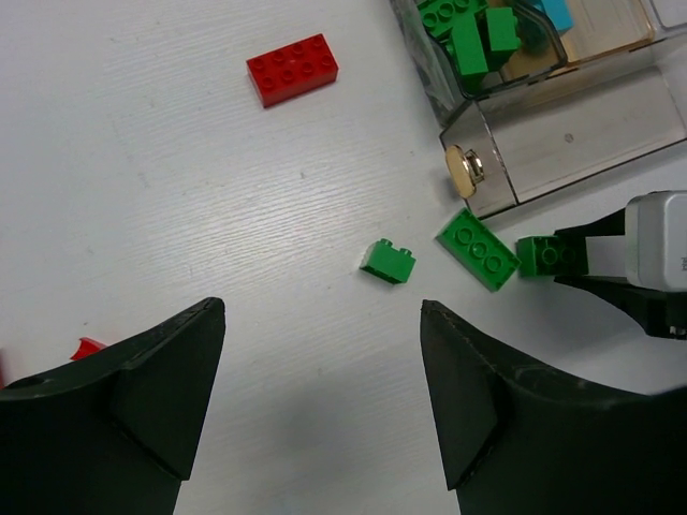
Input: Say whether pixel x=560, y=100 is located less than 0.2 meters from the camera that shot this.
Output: no
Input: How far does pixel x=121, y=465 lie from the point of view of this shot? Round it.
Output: The range from the camera to pixel x=121, y=465 is 0.08 meters.
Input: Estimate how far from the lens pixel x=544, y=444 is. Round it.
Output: In this image, the depth of pixel x=544, y=444 is roughly 0.06 meters.
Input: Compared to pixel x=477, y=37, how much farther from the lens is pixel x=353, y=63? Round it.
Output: The difference in camera distance, pixel x=353, y=63 minus pixel x=477, y=37, is 0.05 meters.
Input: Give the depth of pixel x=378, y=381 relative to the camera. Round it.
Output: Pixel x=378, y=381 appears at a camera distance of 0.32 meters.
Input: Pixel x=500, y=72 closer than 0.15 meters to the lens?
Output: no
